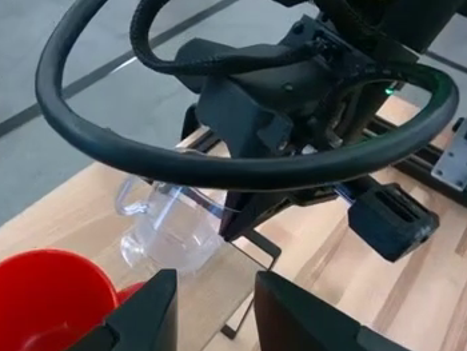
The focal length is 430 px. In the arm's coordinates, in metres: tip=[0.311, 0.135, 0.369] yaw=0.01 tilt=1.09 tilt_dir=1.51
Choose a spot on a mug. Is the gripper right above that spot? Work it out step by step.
Mug: pixel (32, 328)
Spot straight below the gripper: below the picture
Error right in the picture ≈ -0.085 m
Error up in the picture ≈ 0.076 m
Picture right, in the arm's axes = (cos(yaw), sin(yaw)) = (cos(0.01), sin(0.01)) = (1.000, 0.010)
Picture up, in the arm's axes = (-sin(yaw), cos(yaw)) = (-0.010, 1.000)
Move = error right × picture right + error up × picture up = -0.085 × (1.000, 0.010) + 0.076 × (-0.010, 1.000) = (-0.086, 0.075) m
Target = tip + move = (0.311, 0.135) + (-0.086, 0.075) = (0.225, 0.210) m
Length of the move = √((-0.086)² + 0.075²) = 0.114 m
Lined up (within 0.02 m)? 0.114 ≥ 0.02, so no
